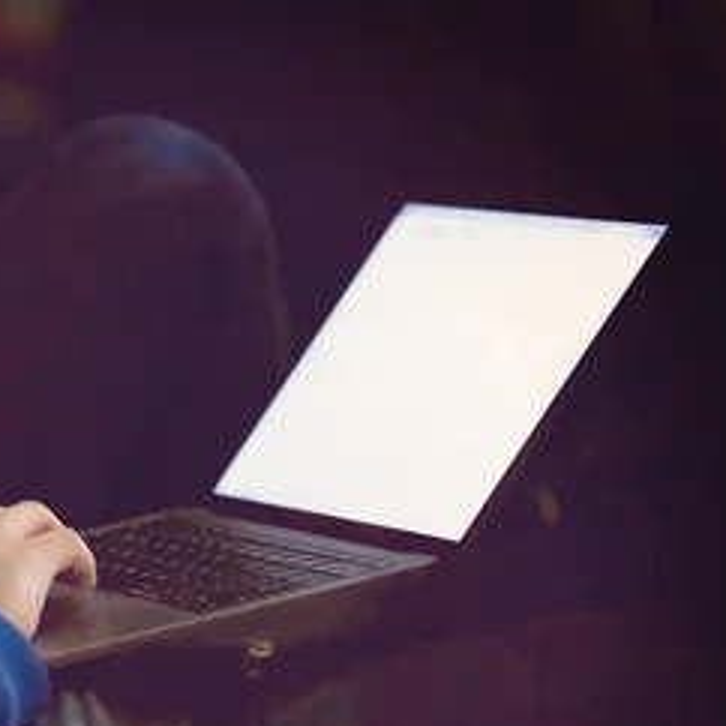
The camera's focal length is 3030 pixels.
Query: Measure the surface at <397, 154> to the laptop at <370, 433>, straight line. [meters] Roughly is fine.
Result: Approximately 0.3 metres.
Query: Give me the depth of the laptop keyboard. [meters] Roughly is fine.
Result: Approximately 1.4 metres.
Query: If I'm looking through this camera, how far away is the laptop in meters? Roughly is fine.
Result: Approximately 1.5 metres.
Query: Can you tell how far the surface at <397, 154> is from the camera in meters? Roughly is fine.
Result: Approximately 1.7 metres.
